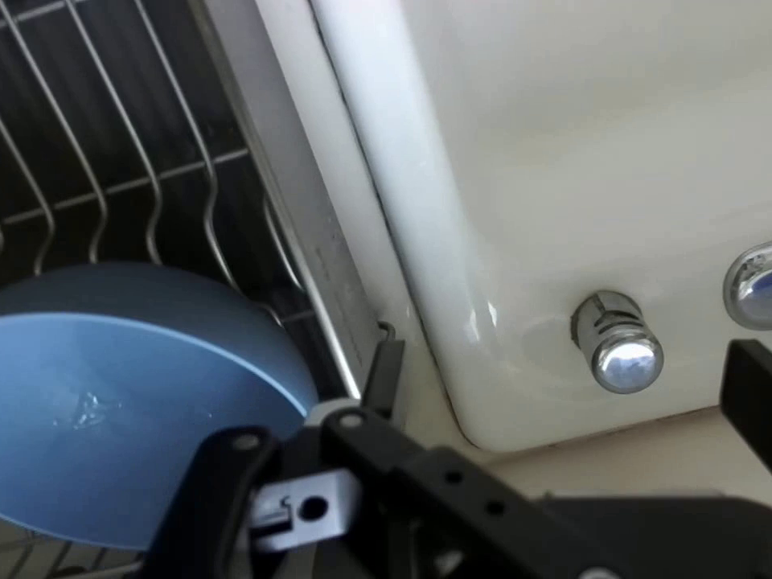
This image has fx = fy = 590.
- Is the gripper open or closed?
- The gripper is open.
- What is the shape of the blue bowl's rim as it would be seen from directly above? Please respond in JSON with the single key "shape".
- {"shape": "round"}
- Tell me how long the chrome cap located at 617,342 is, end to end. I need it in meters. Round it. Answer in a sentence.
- I'd guess 0.06 m.
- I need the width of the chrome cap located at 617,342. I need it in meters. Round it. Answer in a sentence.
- I'd estimate 0.04 m.
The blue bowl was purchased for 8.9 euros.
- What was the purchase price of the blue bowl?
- 8.9 euros
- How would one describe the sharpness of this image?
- Slightly soft
